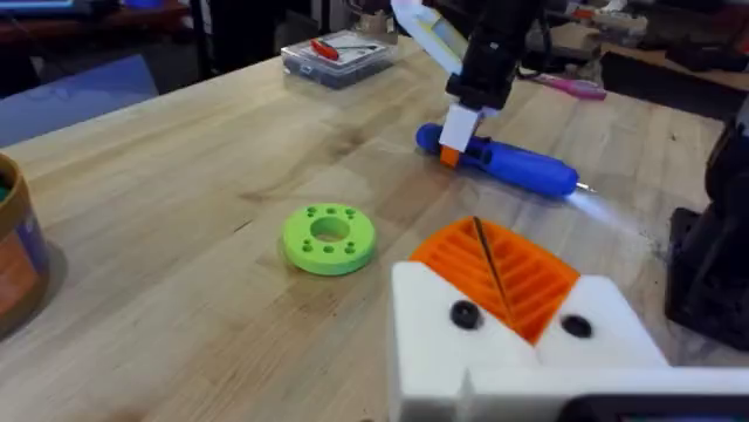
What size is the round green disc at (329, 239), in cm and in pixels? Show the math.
Real size ≈ 8.5 cm
Edge pixels: (283, 239), (375, 239)
Size in pixels = 375 - 283 = 92 px
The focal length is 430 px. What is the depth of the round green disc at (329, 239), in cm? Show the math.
Distance = focal length * real size / size in pixels = 430 * 8.5 / 92 = 39.7 cm
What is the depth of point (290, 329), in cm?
33.8
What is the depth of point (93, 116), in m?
1.41
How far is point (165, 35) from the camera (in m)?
3.32
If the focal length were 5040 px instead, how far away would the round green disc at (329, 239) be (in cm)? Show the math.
Distance = focal length * real size / size in pixels = 5040 * 8.5 / 92 = 465.7 cm
